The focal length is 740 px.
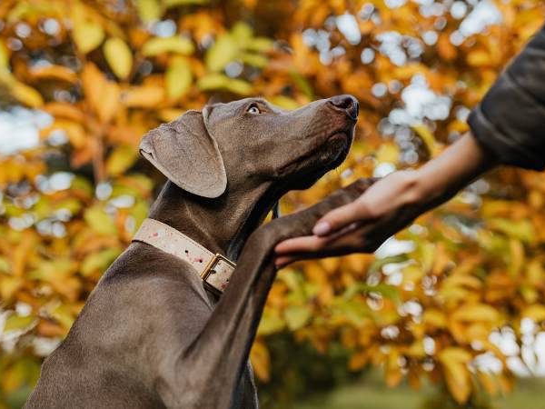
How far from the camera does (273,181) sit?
2664 mm

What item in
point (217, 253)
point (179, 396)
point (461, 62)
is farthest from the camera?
point (461, 62)

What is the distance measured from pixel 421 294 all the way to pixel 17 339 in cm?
193

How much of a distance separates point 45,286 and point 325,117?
158cm

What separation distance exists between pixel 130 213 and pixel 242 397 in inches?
51.9

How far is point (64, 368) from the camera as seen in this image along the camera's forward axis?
2309 millimetres

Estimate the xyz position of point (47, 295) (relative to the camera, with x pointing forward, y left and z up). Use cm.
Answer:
(333, 101, -41)

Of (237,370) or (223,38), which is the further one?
(223,38)

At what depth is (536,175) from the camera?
377cm

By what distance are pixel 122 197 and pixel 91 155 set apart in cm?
25

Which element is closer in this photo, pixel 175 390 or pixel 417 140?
pixel 175 390

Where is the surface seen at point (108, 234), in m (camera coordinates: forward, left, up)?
(3.24, 0.72, -0.13)

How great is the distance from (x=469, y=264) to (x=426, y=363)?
1.66 ft

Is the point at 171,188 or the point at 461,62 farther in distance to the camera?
the point at 461,62

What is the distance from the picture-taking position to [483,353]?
339cm

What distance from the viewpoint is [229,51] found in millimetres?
3514

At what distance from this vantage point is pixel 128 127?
3508 mm

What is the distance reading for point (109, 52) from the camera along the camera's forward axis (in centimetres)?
349

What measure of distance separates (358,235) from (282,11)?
2.55 meters

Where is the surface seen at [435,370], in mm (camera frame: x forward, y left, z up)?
(3474, -766, -779)

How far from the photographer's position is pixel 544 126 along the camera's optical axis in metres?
1.59

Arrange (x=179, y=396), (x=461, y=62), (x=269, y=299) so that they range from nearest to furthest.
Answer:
(x=179, y=396) < (x=269, y=299) < (x=461, y=62)

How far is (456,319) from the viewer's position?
3.29 meters
